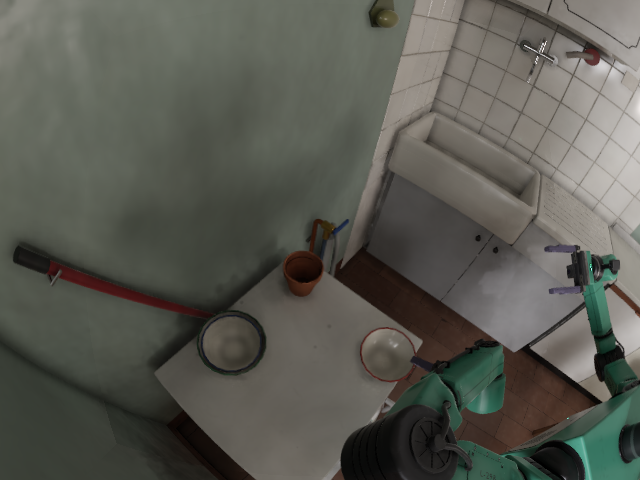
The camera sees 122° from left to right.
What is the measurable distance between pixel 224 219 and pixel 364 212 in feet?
3.269

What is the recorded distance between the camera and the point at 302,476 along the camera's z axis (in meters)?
0.532

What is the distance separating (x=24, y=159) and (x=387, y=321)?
34.67 inches

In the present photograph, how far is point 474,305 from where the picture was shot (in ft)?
4.820

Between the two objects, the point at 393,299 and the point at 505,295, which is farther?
the point at 393,299

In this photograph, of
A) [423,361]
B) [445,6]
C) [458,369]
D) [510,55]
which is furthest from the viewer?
[510,55]

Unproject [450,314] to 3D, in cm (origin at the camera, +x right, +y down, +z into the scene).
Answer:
(79.1, 45.1, 167.1)

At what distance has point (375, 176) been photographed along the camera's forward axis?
1.344m

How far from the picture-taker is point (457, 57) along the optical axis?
3.949ft

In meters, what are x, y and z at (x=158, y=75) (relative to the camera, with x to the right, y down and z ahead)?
(-0.226, -0.230, 0.335)

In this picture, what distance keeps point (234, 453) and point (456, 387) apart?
0.537 metres

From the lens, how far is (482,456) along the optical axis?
0.232m

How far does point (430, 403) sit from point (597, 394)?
1929 mm

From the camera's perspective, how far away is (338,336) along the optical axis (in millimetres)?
783

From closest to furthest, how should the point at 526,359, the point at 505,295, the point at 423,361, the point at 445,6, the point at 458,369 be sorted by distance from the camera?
the point at 458,369 < the point at 423,361 < the point at 445,6 < the point at 505,295 < the point at 526,359

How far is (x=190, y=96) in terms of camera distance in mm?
402

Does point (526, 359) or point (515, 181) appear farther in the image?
point (526, 359)

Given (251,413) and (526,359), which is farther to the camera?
(526,359)

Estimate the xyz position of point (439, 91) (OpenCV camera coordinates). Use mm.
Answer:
(634, -788, 1378)

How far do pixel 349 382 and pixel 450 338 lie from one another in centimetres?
111.8

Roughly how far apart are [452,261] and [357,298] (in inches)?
31.05

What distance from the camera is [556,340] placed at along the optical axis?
1179mm

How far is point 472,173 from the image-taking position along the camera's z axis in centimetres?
108.5
